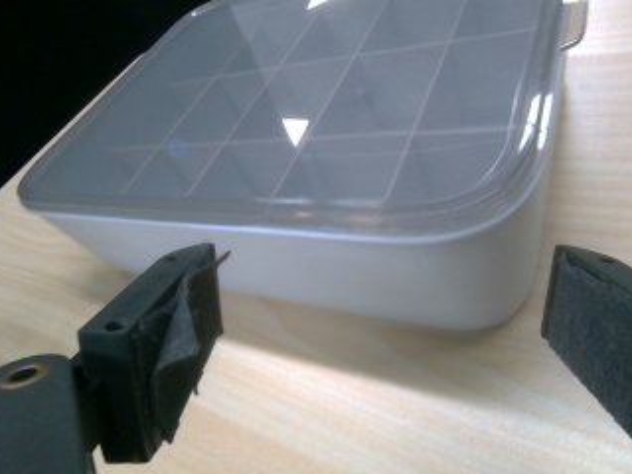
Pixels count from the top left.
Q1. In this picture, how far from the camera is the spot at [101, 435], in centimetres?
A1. Approx. 6.8 cm.

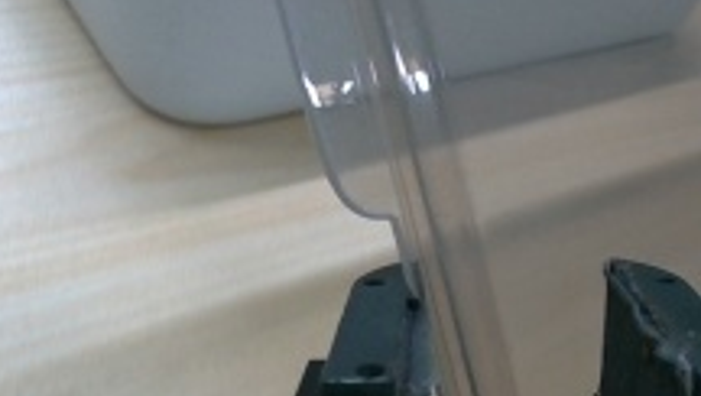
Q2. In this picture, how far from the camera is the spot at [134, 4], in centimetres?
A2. Approx. 22.0 cm.

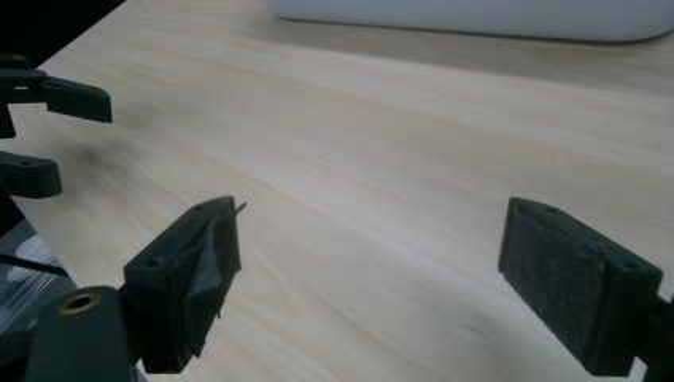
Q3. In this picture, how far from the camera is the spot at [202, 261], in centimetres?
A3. Approx. 7.4 cm.

